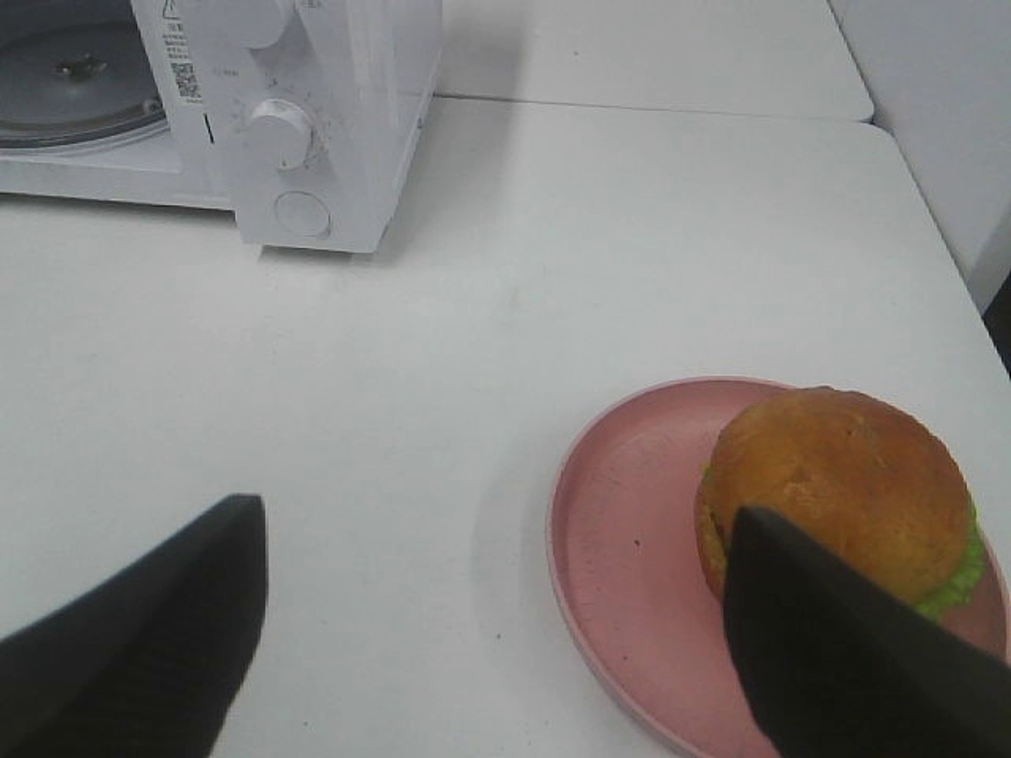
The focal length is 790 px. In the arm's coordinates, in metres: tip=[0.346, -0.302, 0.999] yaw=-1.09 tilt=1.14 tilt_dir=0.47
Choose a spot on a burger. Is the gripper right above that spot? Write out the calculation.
Burger: pixel (838, 482)
Going straight down, the gripper lands: below the image
Error right in the image ≈ 0.132 m
Error up in the image ≈ 0.110 m
Image right, in the arm's axes = (cos(yaw), sin(yaw)) = (cos(-1.09), sin(-1.09)) = (0.462, -0.887)
Image up, in the arm's axes = (-sin(yaw), cos(yaw)) = (0.887, 0.462)
Move = error right × image right + error up × image up = 0.132 × (0.462, -0.887) + 0.110 × (0.887, 0.462) = (0.159, -0.066) m
Goal = tip + move = (0.346, -0.302) + (0.159, -0.066) = (0.505, -0.368) m
Length of the move = √(0.159² + (-0.066)²) = 0.172 m
Lined up (within 0.02 m)? 0.172 ≥ 0.02, so no
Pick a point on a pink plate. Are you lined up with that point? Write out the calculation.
Pink plate: pixel (632, 506)
Going straight down, the gripper lands: below the image
Error right in the image ≈ 0.075 m
Error up in the image ≈ 0.164 m
Image right, in the arm's axes = (cos(yaw), sin(yaw)) = (cos(-1.09), sin(-1.09)) = (0.462, -0.887)
Image up, in the arm's axes = (-sin(yaw), cos(yaw)) = (0.887, 0.462)
Move = error right × image right + error up × image up = 0.075 × (0.462, -0.887) + 0.164 × (0.887, 0.462) = (0.180, 0.009) m
Goal = tip + move = (0.346, -0.302) + (0.180, 0.009) = (0.526, -0.293) m
Length of the move = √(0.180² + 0.009²) = 0.180 m
Lined up (within 0.02 m)? 0.180 ≥ 0.02, so no
